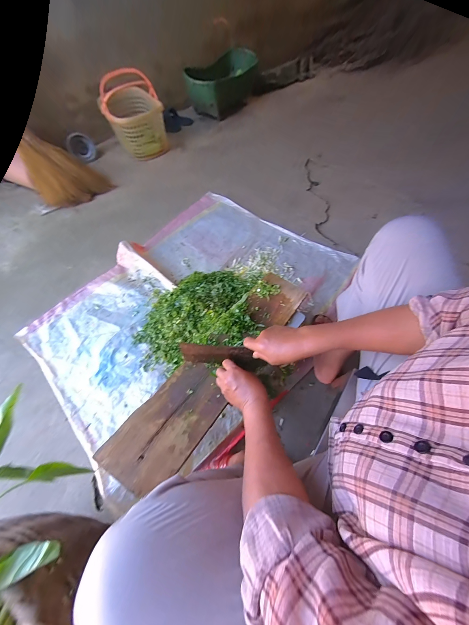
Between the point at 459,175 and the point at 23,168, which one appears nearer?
the point at 459,175

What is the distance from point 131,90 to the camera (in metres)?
1.308

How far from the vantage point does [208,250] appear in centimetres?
102.0

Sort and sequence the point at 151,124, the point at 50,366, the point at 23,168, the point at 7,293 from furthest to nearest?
the point at 151,124 → the point at 23,168 → the point at 7,293 → the point at 50,366

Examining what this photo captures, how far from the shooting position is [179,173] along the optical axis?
1.315 m

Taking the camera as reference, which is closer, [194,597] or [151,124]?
[194,597]

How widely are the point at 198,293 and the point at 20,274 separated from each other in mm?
879

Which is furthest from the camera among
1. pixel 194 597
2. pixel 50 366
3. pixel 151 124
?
pixel 151 124

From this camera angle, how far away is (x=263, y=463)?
0.301m

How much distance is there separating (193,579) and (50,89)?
7.023ft

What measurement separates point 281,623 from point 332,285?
0.869 m

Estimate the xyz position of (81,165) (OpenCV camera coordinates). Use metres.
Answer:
(-0.817, -0.790, 1.202)

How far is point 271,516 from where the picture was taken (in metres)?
0.233

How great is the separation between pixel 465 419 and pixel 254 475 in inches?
9.18

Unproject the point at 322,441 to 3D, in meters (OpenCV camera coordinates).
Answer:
(0.184, 0.272, 0.471)

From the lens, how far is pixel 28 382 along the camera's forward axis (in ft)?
2.557

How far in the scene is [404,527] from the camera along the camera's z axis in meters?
0.158

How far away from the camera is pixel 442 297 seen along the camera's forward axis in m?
0.322

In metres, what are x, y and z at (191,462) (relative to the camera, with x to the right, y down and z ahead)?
(-0.123, 0.430, 0.641)

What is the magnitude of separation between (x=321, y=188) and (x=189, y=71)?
42.18 inches

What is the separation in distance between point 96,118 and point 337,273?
5.831 ft

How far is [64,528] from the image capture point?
0.370 meters

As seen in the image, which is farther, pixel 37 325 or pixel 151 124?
pixel 151 124
